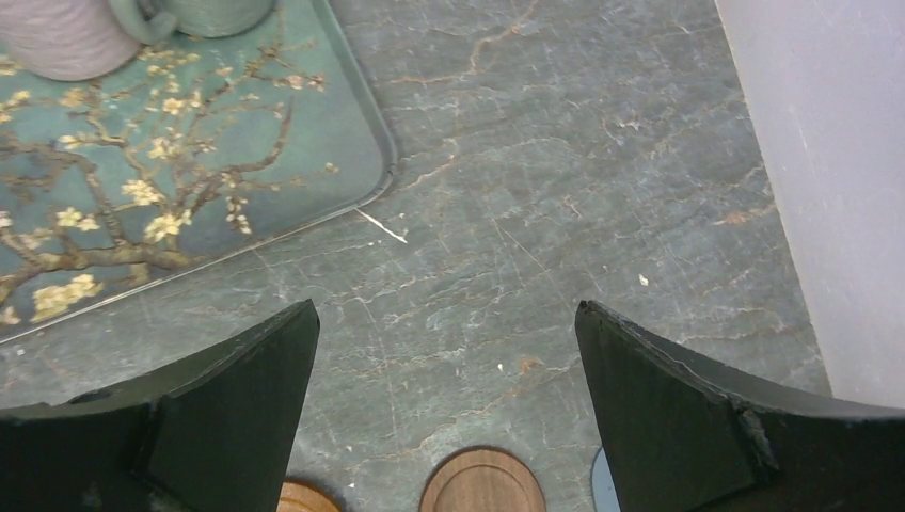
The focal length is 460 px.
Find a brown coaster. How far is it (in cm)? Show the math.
Location: (481, 480)
Edge pixels: (430, 479), (535, 479)
Apparent size = 535 - 430 = 105 px
Physical size ≈ 7.4 cm
Depth = focal length × physical size / apparent size = 460 × 7.4 / 105 = 32.4 cm
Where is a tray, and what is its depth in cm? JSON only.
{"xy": [177, 159], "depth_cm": 35.8}
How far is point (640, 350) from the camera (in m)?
0.100
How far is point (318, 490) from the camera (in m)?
0.305
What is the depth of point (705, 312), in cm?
38.5
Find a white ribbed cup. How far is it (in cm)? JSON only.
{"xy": [64, 37], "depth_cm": 32.9}
